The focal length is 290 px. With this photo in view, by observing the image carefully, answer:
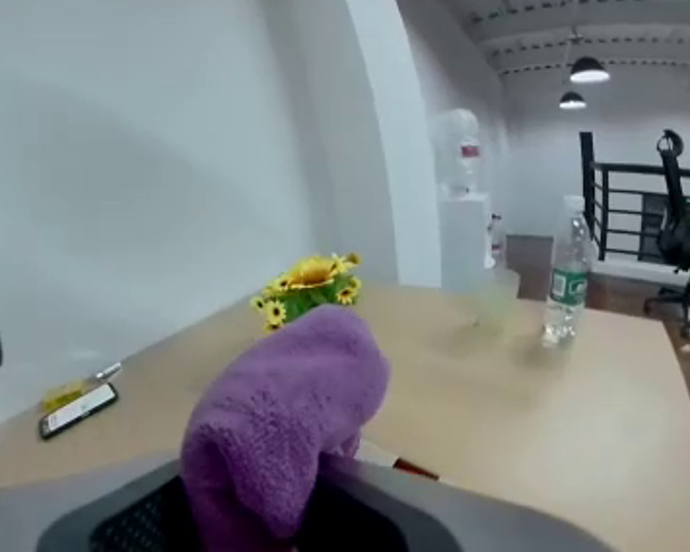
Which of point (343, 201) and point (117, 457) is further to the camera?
point (343, 201)

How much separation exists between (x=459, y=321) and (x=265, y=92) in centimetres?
93.1

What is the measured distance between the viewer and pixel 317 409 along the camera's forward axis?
0.270 feet

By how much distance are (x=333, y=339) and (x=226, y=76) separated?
3.324 ft

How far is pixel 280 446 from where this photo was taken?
68 millimetres

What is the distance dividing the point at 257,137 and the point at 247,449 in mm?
1014

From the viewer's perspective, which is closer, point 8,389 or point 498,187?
point 8,389

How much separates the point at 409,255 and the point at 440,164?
75.2cm

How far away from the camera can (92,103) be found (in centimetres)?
48.2

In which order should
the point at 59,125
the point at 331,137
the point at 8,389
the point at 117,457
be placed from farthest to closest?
the point at 331,137 > the point at 59,125 > the point at 8,389 > the point at 117,457

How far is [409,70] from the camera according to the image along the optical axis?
50.29 inches

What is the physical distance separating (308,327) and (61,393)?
666mm

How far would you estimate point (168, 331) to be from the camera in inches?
26.48

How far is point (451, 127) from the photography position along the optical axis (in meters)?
1.597

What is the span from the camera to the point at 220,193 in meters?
0.799

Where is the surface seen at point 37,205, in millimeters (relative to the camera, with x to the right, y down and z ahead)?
(-628, -180, 402)

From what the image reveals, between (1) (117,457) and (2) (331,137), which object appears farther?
(2) (331,137)

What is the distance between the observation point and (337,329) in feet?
0.338

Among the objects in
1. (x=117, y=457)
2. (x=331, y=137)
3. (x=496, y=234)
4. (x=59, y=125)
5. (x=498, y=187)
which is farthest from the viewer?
(x=498, y=187)

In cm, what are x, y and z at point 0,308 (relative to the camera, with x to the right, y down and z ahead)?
(-68.9, 4.4, 33.4)

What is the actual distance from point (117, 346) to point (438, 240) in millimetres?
1500

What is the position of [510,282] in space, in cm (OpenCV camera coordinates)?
(28.8, 0.7, 51.1)

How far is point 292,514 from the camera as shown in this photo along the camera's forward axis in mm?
65
